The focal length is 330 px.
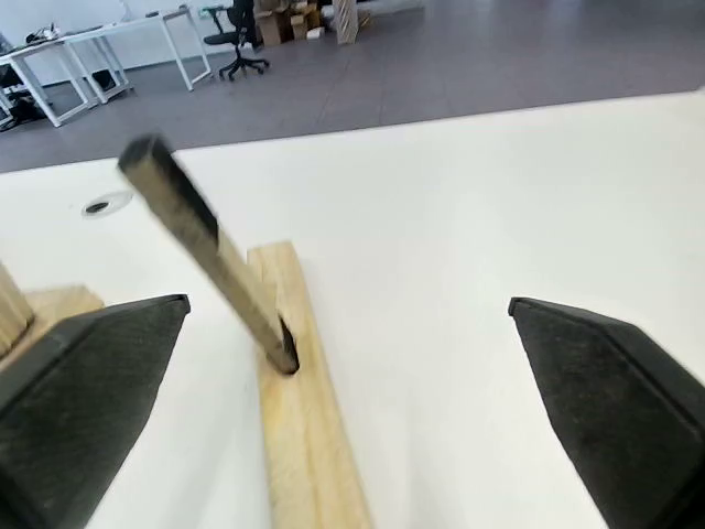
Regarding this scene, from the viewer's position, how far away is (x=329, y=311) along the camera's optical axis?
8.76 inches

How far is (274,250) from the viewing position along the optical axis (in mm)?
242

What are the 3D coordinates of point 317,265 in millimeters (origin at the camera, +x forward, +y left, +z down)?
(257, 26, -14)

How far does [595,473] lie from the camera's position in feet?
0.218

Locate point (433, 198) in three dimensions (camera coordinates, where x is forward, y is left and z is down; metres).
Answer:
(0.299, -0.074, -0.076)

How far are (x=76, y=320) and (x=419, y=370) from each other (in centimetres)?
15.3

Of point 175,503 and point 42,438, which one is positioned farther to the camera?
point 175,503

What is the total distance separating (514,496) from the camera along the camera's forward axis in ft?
0.444

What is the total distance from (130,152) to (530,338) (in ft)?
0.390

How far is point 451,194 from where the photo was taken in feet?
0.982

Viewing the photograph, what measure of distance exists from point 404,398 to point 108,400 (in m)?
0.135

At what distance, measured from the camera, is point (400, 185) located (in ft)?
1.058

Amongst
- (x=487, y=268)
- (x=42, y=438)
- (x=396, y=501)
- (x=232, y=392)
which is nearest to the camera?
(x=42, y=438)

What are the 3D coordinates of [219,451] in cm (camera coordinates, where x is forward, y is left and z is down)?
(16.6, 6.5, 8.3)

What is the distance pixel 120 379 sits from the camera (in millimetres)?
72

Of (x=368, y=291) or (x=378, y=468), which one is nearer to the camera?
(x=378, y=468)

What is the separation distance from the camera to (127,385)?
0.074 m

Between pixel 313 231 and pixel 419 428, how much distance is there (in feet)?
0.606

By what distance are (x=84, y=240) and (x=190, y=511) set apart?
1.014ft

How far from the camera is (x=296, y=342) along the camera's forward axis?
0.603ft

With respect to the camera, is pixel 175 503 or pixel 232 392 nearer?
pixel 175 503

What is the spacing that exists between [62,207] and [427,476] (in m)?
0.488

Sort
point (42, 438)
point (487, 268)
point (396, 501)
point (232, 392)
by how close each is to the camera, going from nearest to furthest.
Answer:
point (42, 438), point (396, 501), point (232, 392), point (487, 268)
